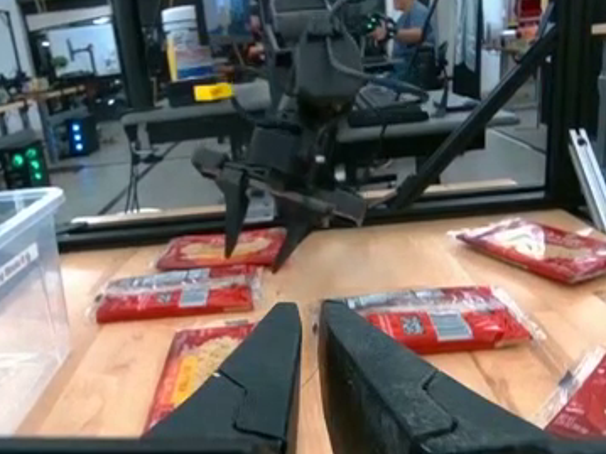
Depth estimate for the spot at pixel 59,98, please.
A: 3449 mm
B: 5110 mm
B: 5110 mm
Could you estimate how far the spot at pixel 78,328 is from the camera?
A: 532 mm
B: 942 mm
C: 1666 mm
A: 532 mm
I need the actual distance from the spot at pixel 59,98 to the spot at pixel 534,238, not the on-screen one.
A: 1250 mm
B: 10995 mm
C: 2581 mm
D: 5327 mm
D: 5327 mm
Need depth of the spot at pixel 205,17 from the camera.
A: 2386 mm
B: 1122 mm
B: 1122 mm
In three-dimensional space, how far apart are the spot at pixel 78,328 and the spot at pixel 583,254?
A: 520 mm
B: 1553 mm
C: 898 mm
A: 520 mm
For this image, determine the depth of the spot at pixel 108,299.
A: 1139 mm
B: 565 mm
B: 565 mm
